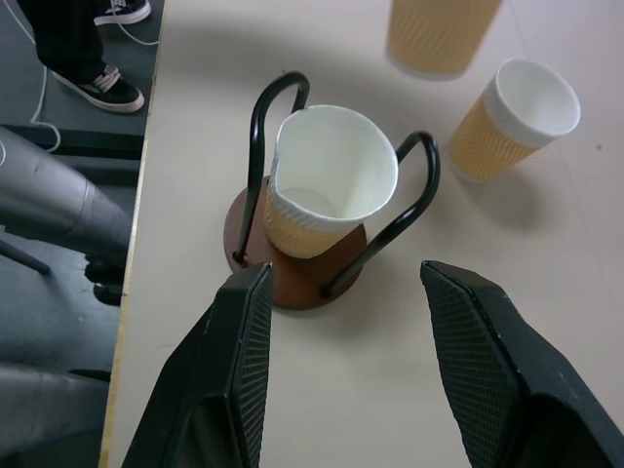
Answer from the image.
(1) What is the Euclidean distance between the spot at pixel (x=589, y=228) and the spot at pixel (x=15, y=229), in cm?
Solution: 62.1 cm
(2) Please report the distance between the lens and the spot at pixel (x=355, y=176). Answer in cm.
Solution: 25.6 cm
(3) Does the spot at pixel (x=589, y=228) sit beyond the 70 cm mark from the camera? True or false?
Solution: false
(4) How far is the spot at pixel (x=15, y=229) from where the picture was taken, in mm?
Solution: 443 mm
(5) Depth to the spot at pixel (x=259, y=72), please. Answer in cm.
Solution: 34.6 cm
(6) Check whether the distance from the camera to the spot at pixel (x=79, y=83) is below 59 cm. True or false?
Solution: false
